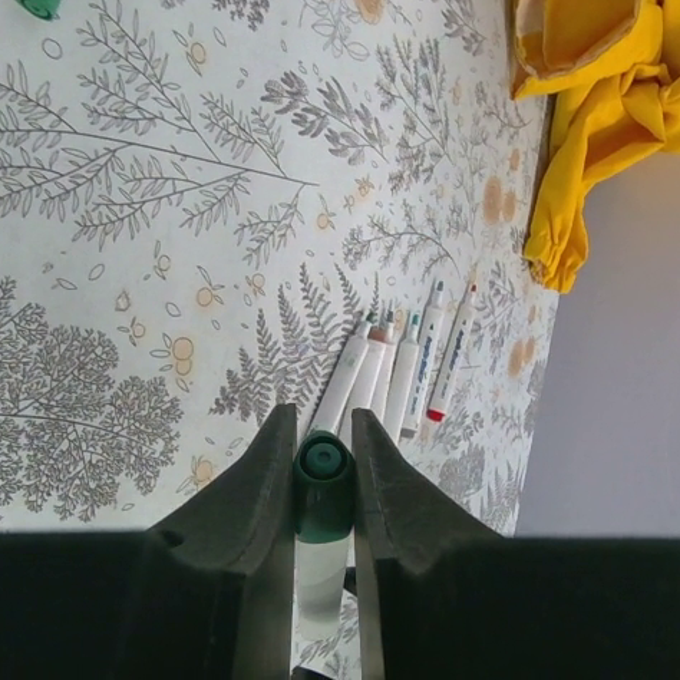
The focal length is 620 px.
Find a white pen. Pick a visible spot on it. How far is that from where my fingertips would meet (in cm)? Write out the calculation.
Where the fingertips would meet: pixel (329, 420), depth ≈ 14.9 cm
White pen: pixel (448, 378), depth ≈ 46.8 cm
Ahead = object depth − fingertip depth = 46.8 − 14.9 = 31.9 cm
Right of the fingertips ≈ 8.5 cm
Down from the fingertips ≈ 0.8 cm
Distance = √(ahead² + right² + down²) = √(31.9² + 8.5² + 0.8²) = 33.0 cm
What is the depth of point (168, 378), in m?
0.255
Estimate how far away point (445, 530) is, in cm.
7.7
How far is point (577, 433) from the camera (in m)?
0.729
